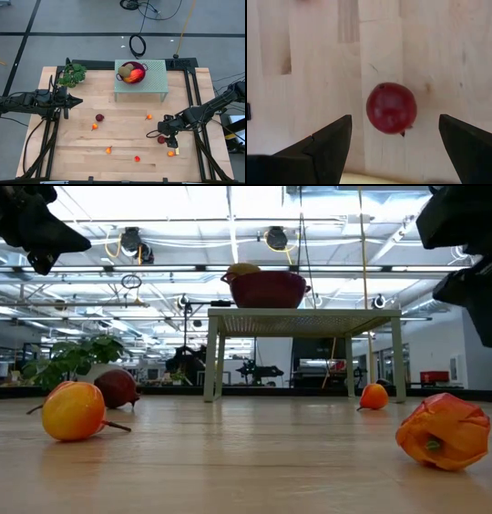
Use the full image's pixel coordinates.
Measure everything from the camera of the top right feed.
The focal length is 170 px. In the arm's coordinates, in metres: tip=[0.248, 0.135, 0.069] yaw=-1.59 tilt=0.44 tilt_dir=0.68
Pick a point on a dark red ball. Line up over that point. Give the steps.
Dark red ball: pixel (391, 108)
Spot straight below the gripper: (402, 114)
Gap right in the image ≈ -0.009 m
Gap up in the image ≈ 0.005 m
Image right, in the arm's axes = (cos(yaw), sin(yaw)) = (cos(-1.59), sin(-1.59)) = (-0.019, -1.000)
Image up, in the arm's axes = (-sin(yaw), cos(yaw)) = (1.000, -0.019)
Move = gap right × image right + gap up × image up = -0.009 × (-0.019, -1.000) + 0.005 × (1.000, -0.019) = (0.005, 0.009) m
Target = tip + move = (0.248, 0.135) + (0.005, 0.009) = (0.253, 0.144) m
Length of the move = √(0.005² + 0.009²) = 0.010 m
Lined up to begin with (within 0.02 m)? 0.010 < 0.02, so yes
